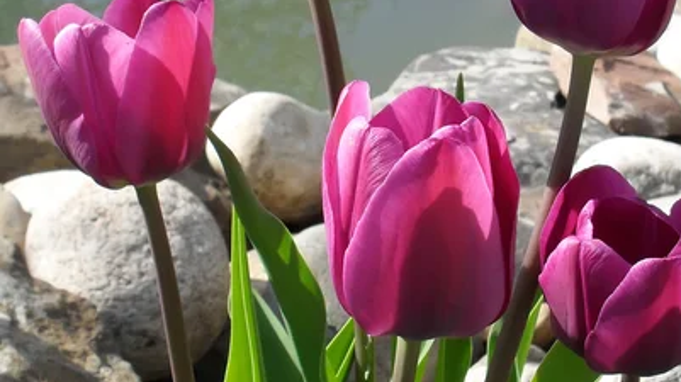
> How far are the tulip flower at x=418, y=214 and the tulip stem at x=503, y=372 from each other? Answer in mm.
around 66 millimetres
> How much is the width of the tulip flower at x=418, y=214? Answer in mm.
around 46 millimetres
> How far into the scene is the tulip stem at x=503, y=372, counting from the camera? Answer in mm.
around 492 millimetres
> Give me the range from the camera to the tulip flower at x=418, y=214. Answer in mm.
around 447 millimetres
